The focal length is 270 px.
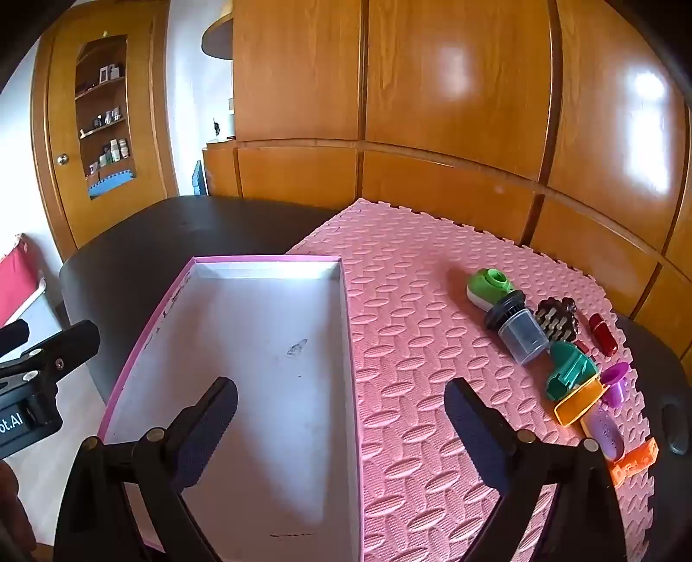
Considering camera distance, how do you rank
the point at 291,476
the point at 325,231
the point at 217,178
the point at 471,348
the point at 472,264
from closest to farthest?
the point at 291,476, the point at 471,348, the point at 472,264, the point at 325,231, the point at 217,178

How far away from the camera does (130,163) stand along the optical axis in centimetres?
124.3

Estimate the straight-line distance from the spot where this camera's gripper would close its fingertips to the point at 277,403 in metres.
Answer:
0.092

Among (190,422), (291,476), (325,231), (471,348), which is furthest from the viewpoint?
(325,231)

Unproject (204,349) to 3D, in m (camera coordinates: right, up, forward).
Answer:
(-0.128, -0.045, 0.225)

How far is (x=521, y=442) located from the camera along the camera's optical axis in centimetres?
5.9

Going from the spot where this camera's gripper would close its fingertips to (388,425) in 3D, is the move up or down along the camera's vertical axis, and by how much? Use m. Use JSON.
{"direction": "down", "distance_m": 0.058}

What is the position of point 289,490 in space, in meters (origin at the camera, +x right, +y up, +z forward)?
(-0.034, -0.124, 0.142)

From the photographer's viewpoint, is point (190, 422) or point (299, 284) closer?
point (190, 422)

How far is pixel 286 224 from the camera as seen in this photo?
20.90 inches

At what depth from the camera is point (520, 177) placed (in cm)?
38.2

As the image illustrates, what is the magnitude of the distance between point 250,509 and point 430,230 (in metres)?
0.478

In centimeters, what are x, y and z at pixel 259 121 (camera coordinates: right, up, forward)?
(-21.2, 46.9, 55.4)

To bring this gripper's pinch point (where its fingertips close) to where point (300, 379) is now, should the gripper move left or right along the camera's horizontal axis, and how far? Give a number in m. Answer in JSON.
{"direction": "left", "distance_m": 0.034}

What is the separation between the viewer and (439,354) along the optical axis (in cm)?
24.3

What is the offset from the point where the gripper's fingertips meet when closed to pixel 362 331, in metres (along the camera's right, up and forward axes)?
(0.020, 0.007, 0.133)

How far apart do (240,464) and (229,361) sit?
0.312 feet

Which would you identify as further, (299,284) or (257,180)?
(257,180)

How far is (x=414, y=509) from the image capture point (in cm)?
13.5

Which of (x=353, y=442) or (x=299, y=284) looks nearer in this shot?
(x=353, y=442)

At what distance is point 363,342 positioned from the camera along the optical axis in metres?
0.252

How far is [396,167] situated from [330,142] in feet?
0.537

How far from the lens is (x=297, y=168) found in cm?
59.6

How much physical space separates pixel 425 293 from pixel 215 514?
310 millimetres

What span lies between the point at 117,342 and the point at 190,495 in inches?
10.13

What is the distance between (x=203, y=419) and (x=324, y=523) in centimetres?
11.6

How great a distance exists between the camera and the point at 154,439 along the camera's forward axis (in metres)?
0.060
